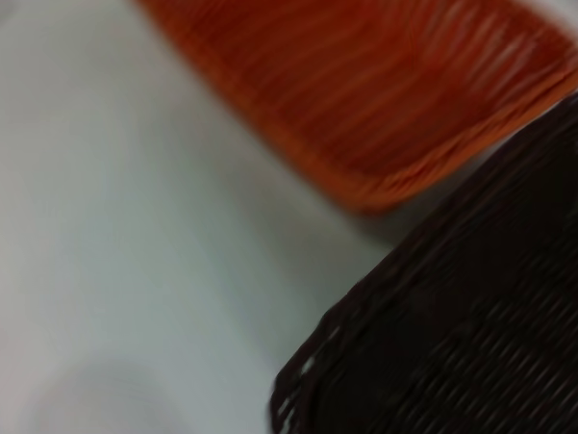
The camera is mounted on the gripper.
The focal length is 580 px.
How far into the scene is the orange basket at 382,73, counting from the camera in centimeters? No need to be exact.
~46 centimeters
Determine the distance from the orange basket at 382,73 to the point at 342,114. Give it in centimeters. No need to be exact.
~5 centimeters
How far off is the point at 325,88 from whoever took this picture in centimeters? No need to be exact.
~46 centimeters
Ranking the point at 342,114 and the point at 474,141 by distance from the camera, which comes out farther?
The point at 342,114
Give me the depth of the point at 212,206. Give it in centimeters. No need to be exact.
~41 centimeters
